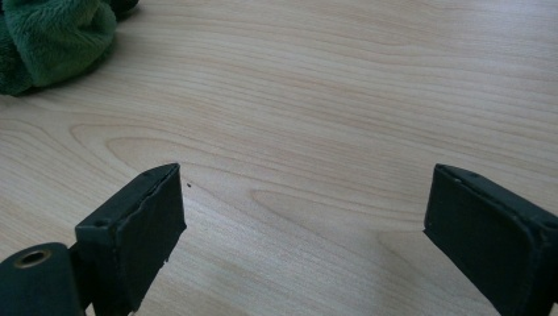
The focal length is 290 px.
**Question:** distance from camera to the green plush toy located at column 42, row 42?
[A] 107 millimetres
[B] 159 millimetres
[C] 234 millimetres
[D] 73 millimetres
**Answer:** [B]

